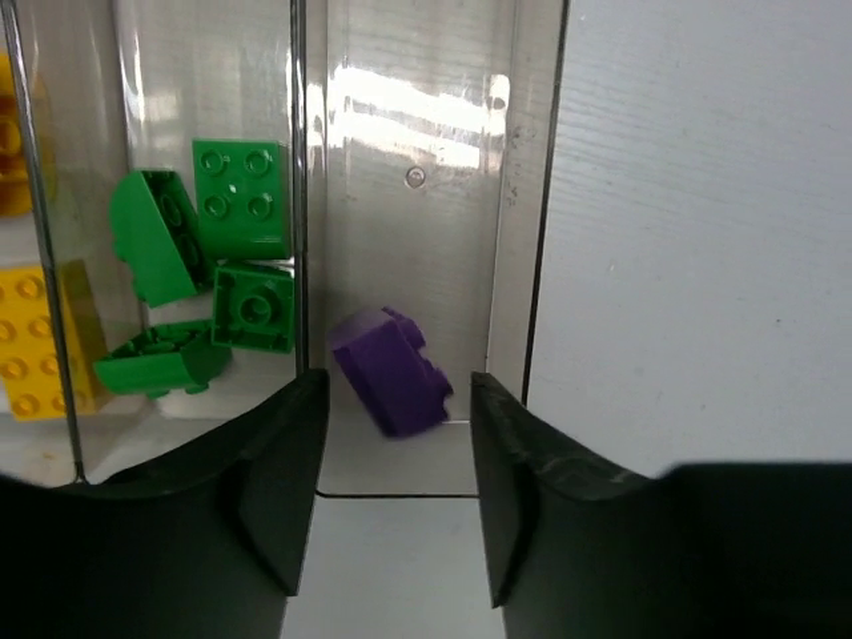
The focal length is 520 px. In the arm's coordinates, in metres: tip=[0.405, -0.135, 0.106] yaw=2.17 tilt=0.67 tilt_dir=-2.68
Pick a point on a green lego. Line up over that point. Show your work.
Green lego: at (241, 176)
Spot straight below the gripper: (391, 354)
Gap right in the picture ≈ -0.054 m
Gap up in the picture ≈ 0.061 m
Picture right, in the arm's axes = (cos(yaw), sin(yaw)) = (cos(2.17), sin(2.17)) = (-0.564, 0.826)
Picture up, in the arm's axes = (-sin(yaw), cos(yaw)) = (-0.826, -0.564)
Move = gap right × picture right + gap up × picture up = -0.054 × (-0.564, 0.826) + 0.061 × (-0.826, -0.564) = (-0.020, -0.079) m
Target = tip + move = (0.405, -0.135) + (-0.020, -0.079) = (0.385, -0.214) m
Length of the move = √((-0.020)² + (-0.079)²) = 0.081 m
Lined up already (within 0.02 m)? 0.081 ≥ 0.02, so no
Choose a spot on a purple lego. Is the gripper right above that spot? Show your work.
Purple lego: at (404, 392)
Spot straight below the gripper: (391, 354)
Gap right in the picture ≈ 0.004 m
Gap up in the picture ≈ -0.014 m
Picture right, in the arm's axes = (cos(yaw), sin(yaw)) = (cos(2.17), sin(2.17)) = (-0.564, 0.826)
Picture up, in the arm's axes = (-sin(yaw), cos(yaw)) = (-0.826, -0.564)
Move = gap right × picture right + gap up × picture up = 0.004 × (-0.564, 0.826) + (-0.014) × (-0.826, -0.564) = (0.009, 0.011) m
Target = tip + move = (0.405, -0.135) + (0.009, 0.011) = (0.414, -0.124) m
Length of the move = √(0.009² + 0.011²) = 0.014 m
Lined up (within 0.02 m)? 0.014 < 0.02, so yes
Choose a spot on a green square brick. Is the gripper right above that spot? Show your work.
Green square brick: at (253, 305)
Spot straight below the gripper: (391, 354)
Gap right in the picture ≈ -0.055 m
Gap up in the picture ≈ 0.011 m
Picture right, in the arm's axes = (cos(yaw), sin(yaw)) = (cos(2.17), sin(2.17)) = (-0.564, 0.826)
Picture up, in the arm's axes = (-sin(yaw), cos(yaw)) = (-0.826, -0.564)
Move = gap right × picture right + gap up × picture up = -0.055 × (-0.564, 0.826) + 0.011 × (-0.826, -0.564) = (0.022, -0.052) m
Target = tip + move = (0.405, -0.135) + (0.022, -0.052) = (0.427, -0.187) m
Length of the move = √(0.022² + (-0.052)²) = 0.056 m
Lined up (within 0.02 m)? 0.056 ≥ 0.02, so no
